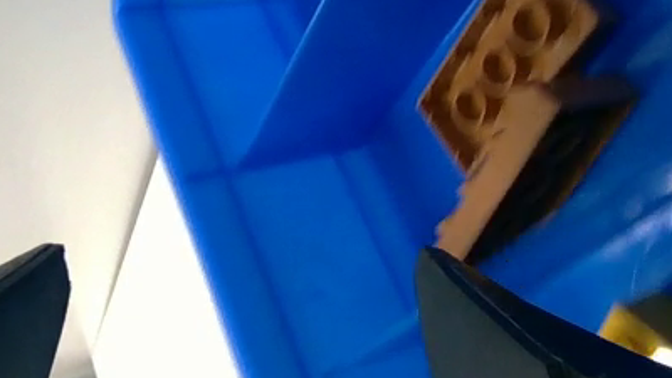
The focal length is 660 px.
how far is the small brown plastic brick at <511, 56> off the gripper centerline, left or right (mm)? Answer: right: 74
Tell me whether the jaws would still fall short of the small brown plastic brick at <511, 56> once pushed 100 millimeters along their axis. True or false? Answer: False
